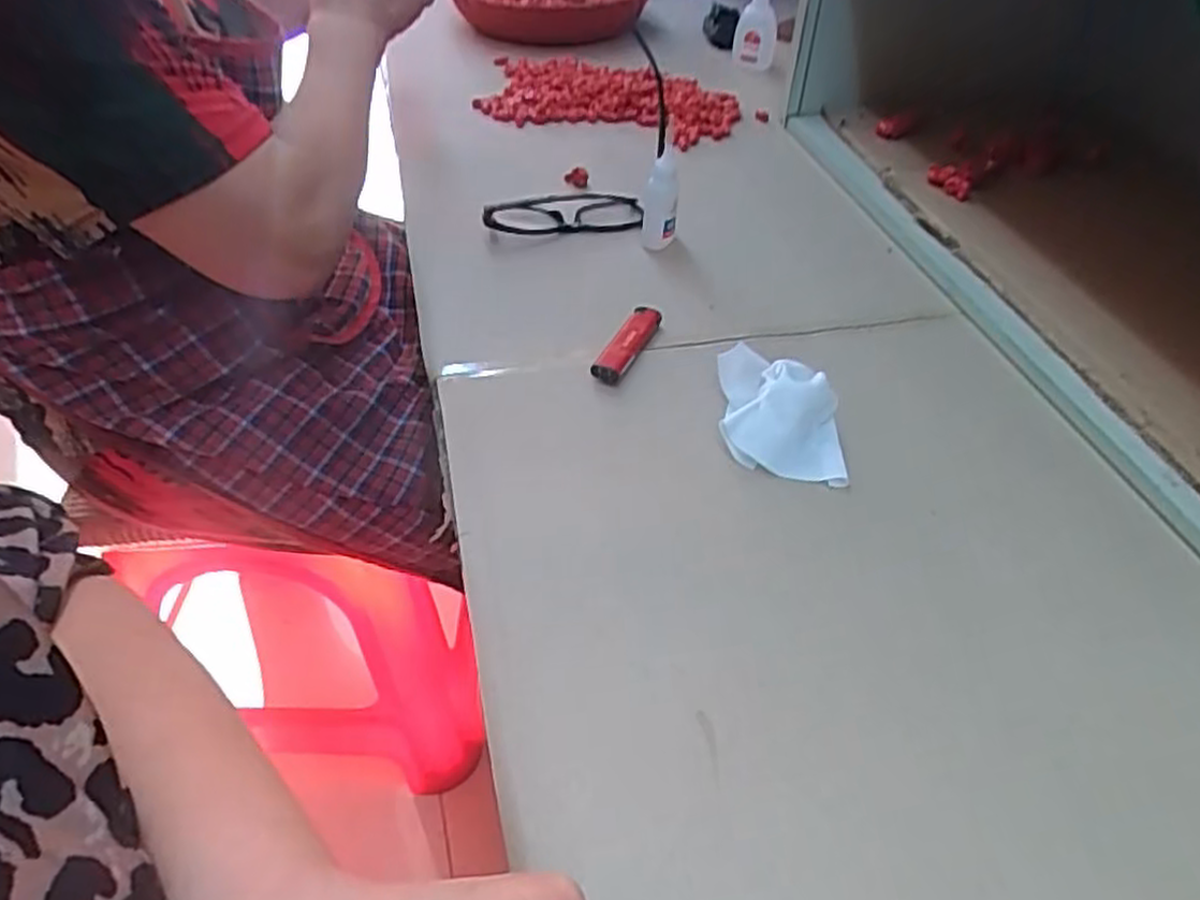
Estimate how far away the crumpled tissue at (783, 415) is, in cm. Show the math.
Endpoints: (720, 353), (846, 486)
True size: about 10.2 cm
Size in pixels = sqrt((846 - 720)^2 + (486 - 353)^2) = 183 px
Focal length: about 810 px
Distance from the camera = focal length * true size / size in pixels = 810 * 10.2 / 183 = 45.1 cm
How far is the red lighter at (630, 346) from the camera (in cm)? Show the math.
Endpoints: (655, 308), (599, 381)
True size: about 5.8 cm
Size in pixels = sqrt((655 - 599)^2 + (381 - 308)^2) = 92 px
Distance from the camera = focal length * true size / size in pixels = 810 * 5.8 / 92 = 51.1 cm
